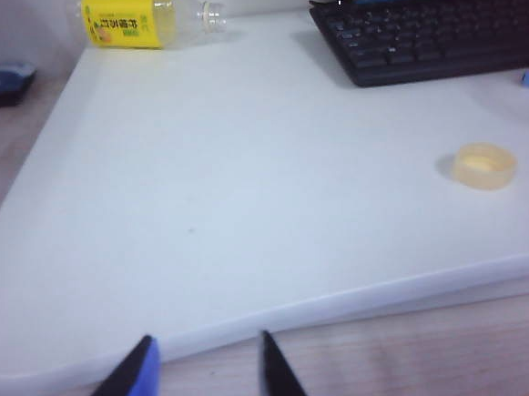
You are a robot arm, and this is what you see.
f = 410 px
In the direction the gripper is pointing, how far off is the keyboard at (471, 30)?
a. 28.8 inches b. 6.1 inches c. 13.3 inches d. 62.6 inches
c
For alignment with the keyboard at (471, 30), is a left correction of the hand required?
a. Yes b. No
b
